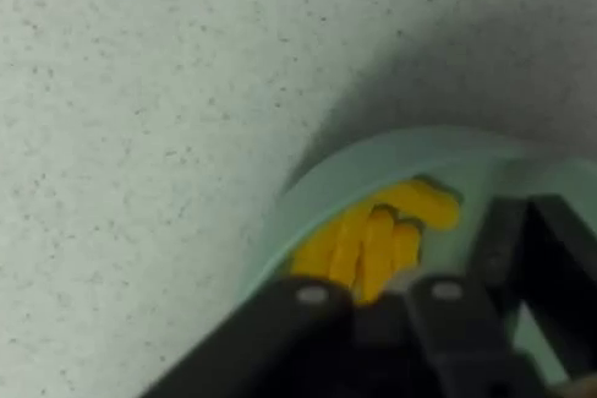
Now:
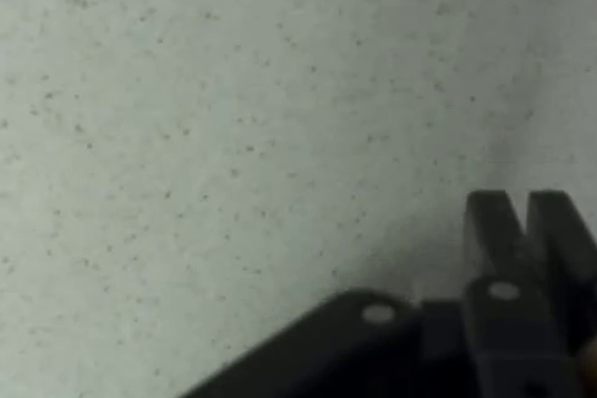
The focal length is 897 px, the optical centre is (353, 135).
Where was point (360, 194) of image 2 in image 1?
out of view
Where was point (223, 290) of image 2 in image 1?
[286, 33]
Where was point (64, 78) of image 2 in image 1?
out of view
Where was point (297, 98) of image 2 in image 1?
out of view
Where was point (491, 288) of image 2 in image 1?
on the gripper
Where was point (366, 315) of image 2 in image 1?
on the gripper
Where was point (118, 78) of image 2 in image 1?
out of view
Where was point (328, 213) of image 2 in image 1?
out of view
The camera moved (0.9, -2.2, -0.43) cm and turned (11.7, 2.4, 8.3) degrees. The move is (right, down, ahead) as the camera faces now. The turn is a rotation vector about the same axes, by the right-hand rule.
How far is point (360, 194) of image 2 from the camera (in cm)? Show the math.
In image 1: out of view, so can't triangulate
Depth ≈ 32.7 cm
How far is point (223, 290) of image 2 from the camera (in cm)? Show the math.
In image 1: (286, 33)
Lens distortion: small
Corrected for the turn = (286, 33) rotated by (-11.7, -2.4, -8.3) degrees = (247, 230)
Shift in y = 230 - 290 = -60 px
Pixels from centre = 230 - 135 = 95 px
Depth = (focal length × move down - pixels from centre × move ahead) / shift = (897 × (-2.2) - 95 × (-0.43)) / (-60) = (-1973.4 - (-40.85)) / (-60) = -1932.55 / (-60) = 32.2 cm
